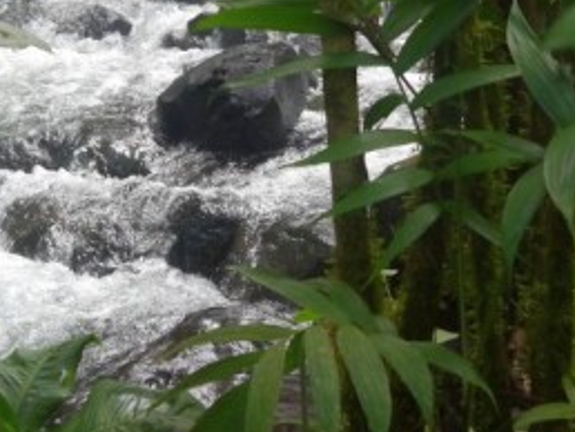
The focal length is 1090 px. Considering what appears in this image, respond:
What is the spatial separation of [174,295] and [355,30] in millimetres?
2826

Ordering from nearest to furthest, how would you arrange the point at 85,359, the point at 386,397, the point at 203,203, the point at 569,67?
the point at 386,397, the point at 569,67, the point at 85,359, the point at 203,203

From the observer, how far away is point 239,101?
485 cm

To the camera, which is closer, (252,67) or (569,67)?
(569,67)

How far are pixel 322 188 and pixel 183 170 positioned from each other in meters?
0.70

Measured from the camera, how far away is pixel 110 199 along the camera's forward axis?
4.54m

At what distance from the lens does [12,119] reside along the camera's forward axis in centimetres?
518

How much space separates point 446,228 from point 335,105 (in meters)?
0.23

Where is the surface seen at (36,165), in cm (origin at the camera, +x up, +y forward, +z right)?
(23, 487, -114)

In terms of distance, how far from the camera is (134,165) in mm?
4832

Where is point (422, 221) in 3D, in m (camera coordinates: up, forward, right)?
(0.00, 1.08, 0.13)

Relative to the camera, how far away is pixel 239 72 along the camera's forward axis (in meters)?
4.94

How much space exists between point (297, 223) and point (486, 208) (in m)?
2.77

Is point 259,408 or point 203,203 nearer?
point 259,408

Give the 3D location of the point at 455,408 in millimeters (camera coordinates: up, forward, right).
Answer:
(-238, 1397, 207)

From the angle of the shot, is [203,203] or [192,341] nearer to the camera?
[192,341]

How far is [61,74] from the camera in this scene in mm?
5790

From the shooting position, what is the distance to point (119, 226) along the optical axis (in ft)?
14.3

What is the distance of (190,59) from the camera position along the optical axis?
232 inches

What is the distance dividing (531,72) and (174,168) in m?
3.88

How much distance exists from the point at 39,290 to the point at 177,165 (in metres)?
1.05

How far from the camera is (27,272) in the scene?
411 centimetres

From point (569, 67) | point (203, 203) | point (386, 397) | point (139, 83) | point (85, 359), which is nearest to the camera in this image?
point (386, 397)
